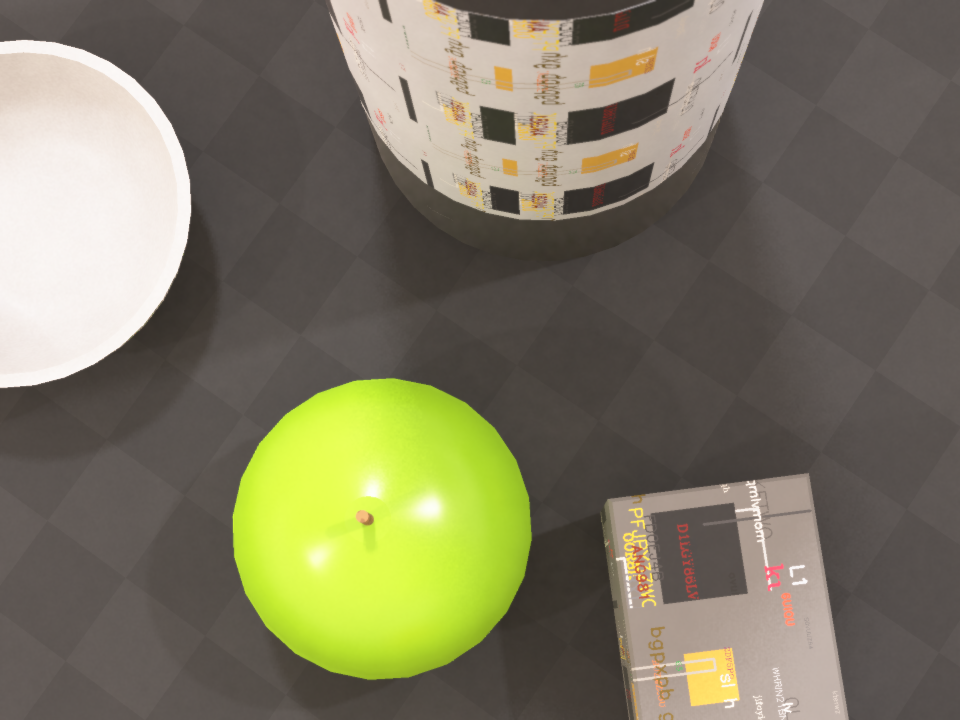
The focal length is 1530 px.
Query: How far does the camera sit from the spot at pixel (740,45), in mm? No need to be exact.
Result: 286 mm, roughly.
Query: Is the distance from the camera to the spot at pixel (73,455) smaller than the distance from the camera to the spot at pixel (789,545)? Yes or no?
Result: No
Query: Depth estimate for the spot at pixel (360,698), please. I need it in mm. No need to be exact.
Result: The camera is 361 mm from the spot at pixel (360,698).
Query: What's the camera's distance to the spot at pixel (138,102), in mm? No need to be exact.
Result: 357 mm, roughly.
